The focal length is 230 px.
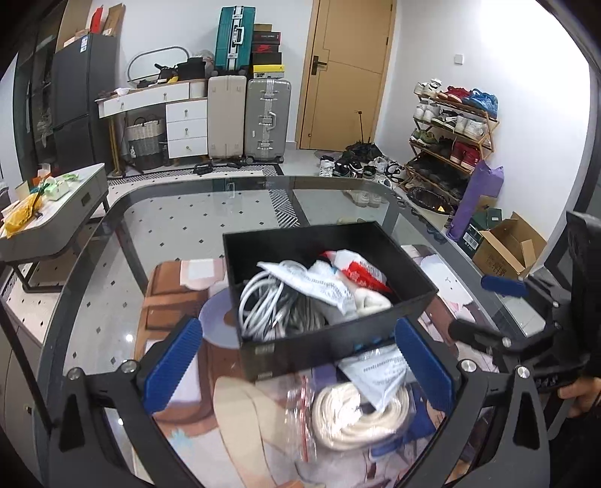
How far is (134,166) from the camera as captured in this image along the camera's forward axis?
5.369 feet

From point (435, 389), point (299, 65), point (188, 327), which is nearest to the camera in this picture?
point (435, 389)

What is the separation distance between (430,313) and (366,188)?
0.43 m

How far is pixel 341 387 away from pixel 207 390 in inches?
4.49

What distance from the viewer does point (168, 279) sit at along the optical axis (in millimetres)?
250

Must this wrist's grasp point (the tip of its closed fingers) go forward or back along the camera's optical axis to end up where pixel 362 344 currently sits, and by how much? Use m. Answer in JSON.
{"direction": "forward", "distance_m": 0.062}

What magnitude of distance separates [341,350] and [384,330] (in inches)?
1.73

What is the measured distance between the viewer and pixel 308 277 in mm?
208

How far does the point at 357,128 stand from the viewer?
229.7 cm

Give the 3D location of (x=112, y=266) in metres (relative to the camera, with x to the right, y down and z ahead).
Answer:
(-0.302, 0.028, 0.283)

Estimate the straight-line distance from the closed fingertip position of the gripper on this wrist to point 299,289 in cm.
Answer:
4.3

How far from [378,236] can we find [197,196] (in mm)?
432

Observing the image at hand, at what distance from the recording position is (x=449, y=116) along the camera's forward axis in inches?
45.76

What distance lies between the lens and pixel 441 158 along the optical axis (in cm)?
133.7

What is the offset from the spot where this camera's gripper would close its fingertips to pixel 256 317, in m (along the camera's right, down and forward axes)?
(-0.029, 0.011, 0.020)

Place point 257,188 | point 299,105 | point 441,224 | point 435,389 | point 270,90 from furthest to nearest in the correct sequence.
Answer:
point 299,105 > point 270,90 > point 441,224 > point 257,188 > point 435,389

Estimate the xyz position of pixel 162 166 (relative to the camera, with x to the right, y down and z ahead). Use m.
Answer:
(-1.217, -0.741, 1.690)

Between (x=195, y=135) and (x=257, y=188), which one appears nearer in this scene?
(x=257, y=188)

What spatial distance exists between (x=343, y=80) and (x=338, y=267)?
2466 mm

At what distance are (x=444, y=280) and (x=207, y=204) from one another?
0.49 meters

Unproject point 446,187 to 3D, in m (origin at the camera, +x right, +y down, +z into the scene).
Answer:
(1.028, -0.432, 1.336)

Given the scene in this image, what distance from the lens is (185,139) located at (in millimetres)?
1566

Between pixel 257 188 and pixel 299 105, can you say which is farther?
pixel 299 105

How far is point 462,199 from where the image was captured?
1.20 meters

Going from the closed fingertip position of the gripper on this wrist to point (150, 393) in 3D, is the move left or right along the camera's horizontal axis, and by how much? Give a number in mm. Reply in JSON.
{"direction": "left", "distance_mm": 49}

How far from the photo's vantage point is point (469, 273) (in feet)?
1.11

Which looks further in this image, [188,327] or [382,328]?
[382,328]
